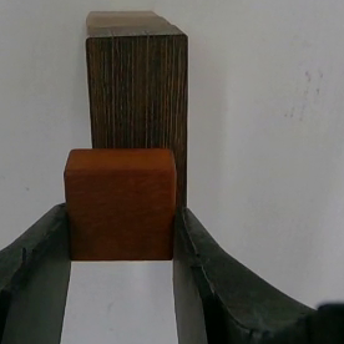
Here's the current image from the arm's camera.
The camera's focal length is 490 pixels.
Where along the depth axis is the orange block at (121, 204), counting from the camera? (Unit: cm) 12.9 centimeters
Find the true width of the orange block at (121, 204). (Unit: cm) 2.9 centimeters
